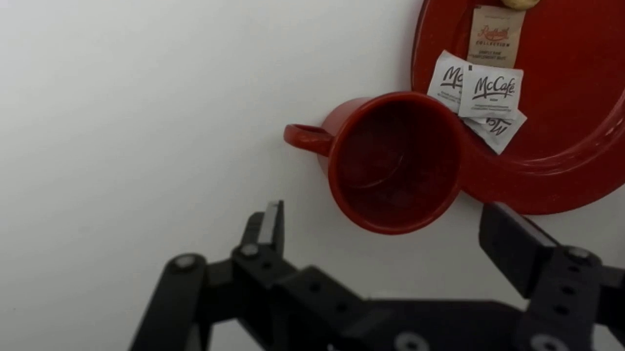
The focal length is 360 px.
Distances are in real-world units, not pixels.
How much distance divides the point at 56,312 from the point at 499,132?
0.40m

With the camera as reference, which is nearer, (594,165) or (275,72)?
(275,72)

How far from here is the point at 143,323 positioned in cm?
8.3

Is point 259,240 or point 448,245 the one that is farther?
point 448,245

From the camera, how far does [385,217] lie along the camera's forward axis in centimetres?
22.7

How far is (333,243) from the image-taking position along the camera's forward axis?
31.7 centimetres

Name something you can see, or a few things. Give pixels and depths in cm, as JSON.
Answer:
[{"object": "plate", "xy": [561, 107], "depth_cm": 31.1}, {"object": "empty cup", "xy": [397, 160], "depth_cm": 29.1}]

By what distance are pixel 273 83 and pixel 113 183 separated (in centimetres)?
14.6

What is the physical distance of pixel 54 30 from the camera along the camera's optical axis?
24.8 cm

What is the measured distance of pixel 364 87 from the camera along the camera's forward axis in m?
0.29

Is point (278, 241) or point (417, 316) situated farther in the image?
point (278, 241)

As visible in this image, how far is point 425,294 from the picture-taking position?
0.34 m

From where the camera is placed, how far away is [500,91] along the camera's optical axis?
29.0cm

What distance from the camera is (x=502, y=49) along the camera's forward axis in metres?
0.29

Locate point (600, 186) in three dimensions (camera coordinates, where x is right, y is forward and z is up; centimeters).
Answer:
(25.2, 31.3, -0.9)

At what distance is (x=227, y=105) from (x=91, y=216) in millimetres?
138

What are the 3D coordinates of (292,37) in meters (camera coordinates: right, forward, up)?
(-0.015, 0.272, 0.106)

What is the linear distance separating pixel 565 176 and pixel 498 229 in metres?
0.22
